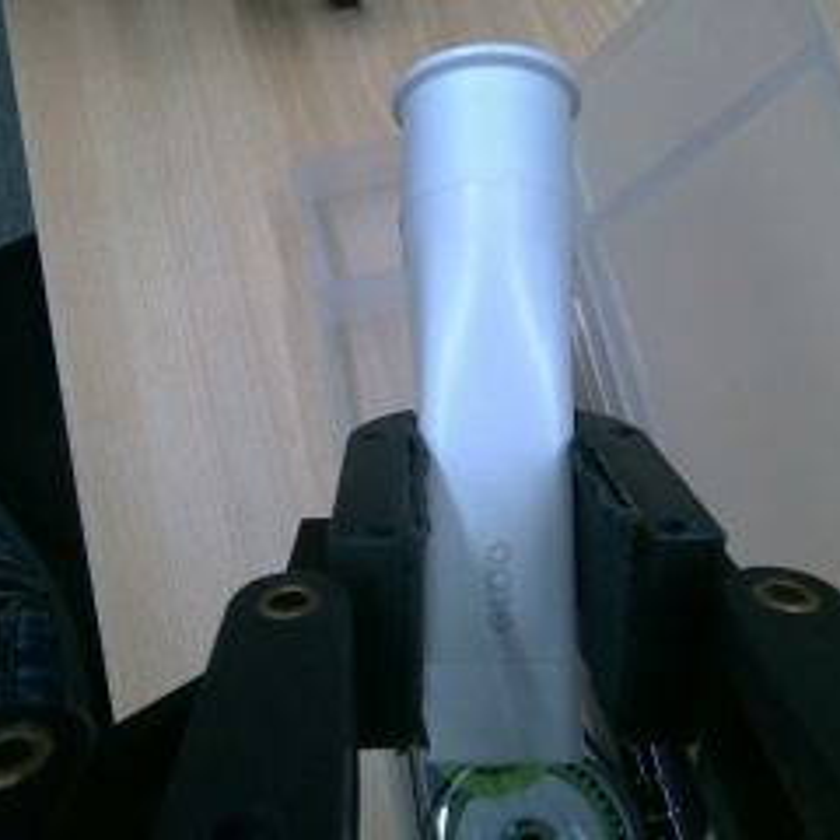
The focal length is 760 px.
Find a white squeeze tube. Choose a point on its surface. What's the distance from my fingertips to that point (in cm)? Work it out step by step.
Where the fingertips would meet: pixel (486, 463), depth ~ 11.2 cm
White squeeze tube: pixel (484, 96), depth ~ 9.7 cm
Ahead = object depth - fingertip depth = 9.7 - 11.2 = -1.5 cm
Right of the fingertips ~ -0.1 cm
Down from the fingertips ~ -4.8 cm
Straight-line distance = sqrt(ahead**2 + right**2 + down**2) = sqrt((-1.5)**2 + (-0.1)**2 + (-4.8)**2) = 5.0 cm
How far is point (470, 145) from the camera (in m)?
0.096
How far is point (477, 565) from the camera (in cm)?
9.0
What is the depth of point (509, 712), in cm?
8.7
